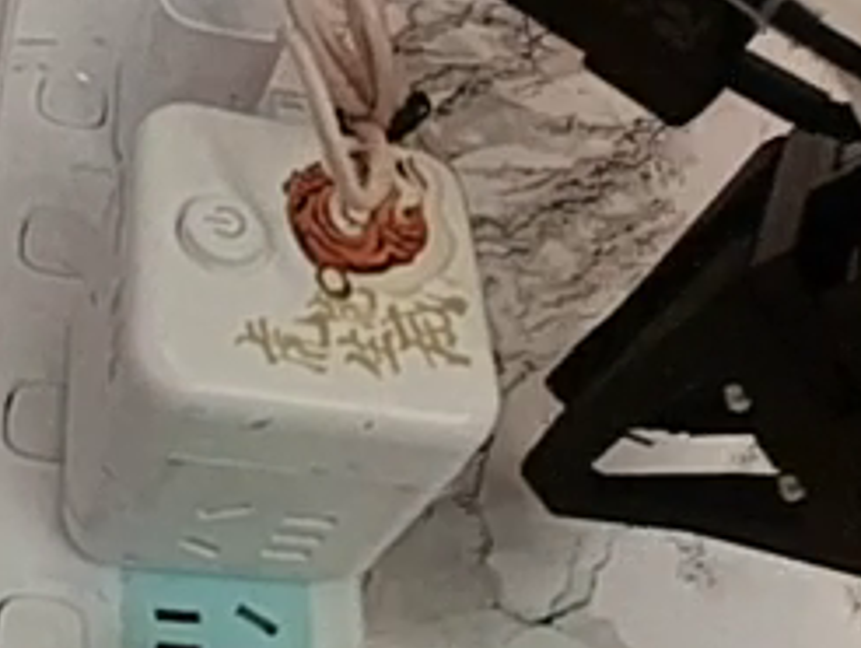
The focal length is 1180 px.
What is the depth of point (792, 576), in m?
0.305
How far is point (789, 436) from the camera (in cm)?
20.6
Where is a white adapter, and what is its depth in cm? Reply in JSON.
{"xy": [285, 387], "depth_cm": 15.9}
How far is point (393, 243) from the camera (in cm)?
18.0
